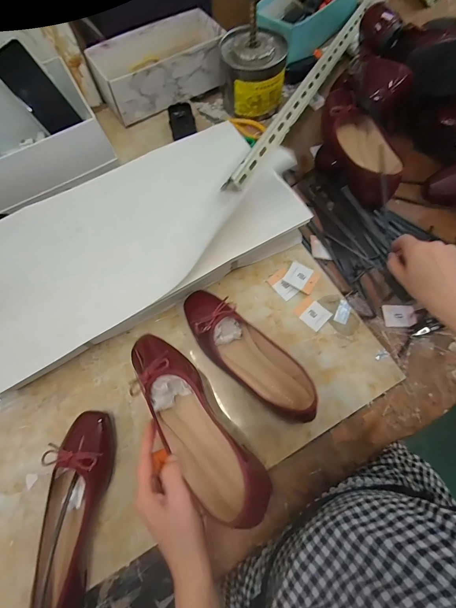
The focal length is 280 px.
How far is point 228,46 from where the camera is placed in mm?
563

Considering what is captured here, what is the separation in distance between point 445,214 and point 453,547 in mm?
549

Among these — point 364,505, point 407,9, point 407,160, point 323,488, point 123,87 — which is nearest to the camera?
point 364,505

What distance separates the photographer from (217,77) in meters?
0.640

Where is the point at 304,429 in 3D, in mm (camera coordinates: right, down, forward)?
(111, 181, 410)

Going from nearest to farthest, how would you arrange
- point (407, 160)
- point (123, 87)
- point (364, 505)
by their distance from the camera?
point (364, 505) < point (123, 87) < point (407, 160)

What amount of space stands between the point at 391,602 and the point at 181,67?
818 millimetres

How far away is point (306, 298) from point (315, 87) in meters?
0.452

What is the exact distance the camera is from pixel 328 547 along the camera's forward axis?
263mm

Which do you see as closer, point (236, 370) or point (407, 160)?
point (236, 370)

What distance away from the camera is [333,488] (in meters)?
0.394

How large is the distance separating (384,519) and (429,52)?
2.263 feet

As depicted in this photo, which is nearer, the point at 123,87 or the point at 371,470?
the point at 371,470

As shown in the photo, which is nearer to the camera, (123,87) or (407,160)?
(123,87)

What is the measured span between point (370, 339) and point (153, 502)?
0.375 meters

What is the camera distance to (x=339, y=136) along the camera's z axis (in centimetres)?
54.3

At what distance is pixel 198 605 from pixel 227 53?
0.844 m

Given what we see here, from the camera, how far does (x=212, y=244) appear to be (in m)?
0.456

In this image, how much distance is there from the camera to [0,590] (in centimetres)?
37.1

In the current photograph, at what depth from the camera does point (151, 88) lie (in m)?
0.574

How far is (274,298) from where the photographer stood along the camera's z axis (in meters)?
0.476

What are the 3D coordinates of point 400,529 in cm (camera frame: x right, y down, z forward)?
(14.5, 19.0, 23.9)

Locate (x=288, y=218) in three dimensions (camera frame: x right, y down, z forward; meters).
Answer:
(0.098, -0.139, 0.460)
